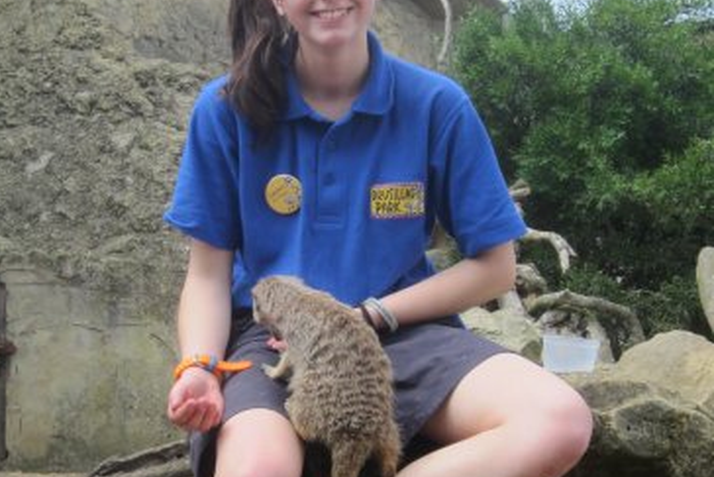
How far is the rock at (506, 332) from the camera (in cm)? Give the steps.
Edges: (462, 316), (541, 349)
Actual size ≈ 43.2 cm
Size in pixels = sqrt((541 - 462)^2 + (349 - 316)^2) = 86 px
Focal length ≈ 1150 px
Depth = focal length * actual size / size in pixels = 1150 * 43.2 / 86 = 577.7 cm
